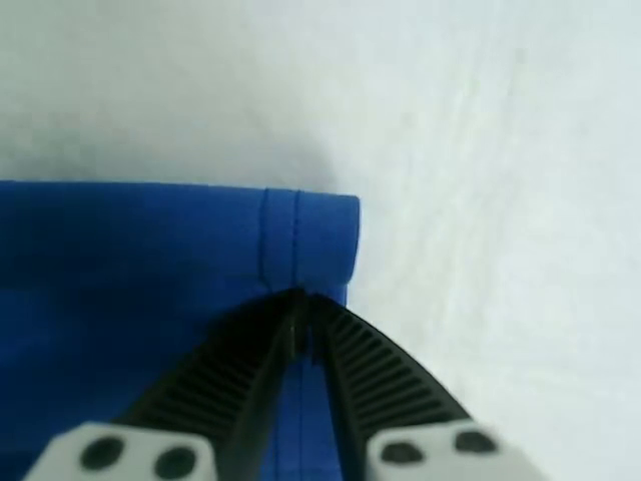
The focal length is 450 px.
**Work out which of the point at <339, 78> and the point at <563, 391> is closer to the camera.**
the point at <339, 78>

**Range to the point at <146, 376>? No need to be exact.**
around 13 cm

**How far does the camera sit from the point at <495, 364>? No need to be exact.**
around 13 cm

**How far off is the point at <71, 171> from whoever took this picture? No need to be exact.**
around 12 cm

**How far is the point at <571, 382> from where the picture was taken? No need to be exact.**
around 13 cm

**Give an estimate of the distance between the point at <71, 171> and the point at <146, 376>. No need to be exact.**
around 6 cm

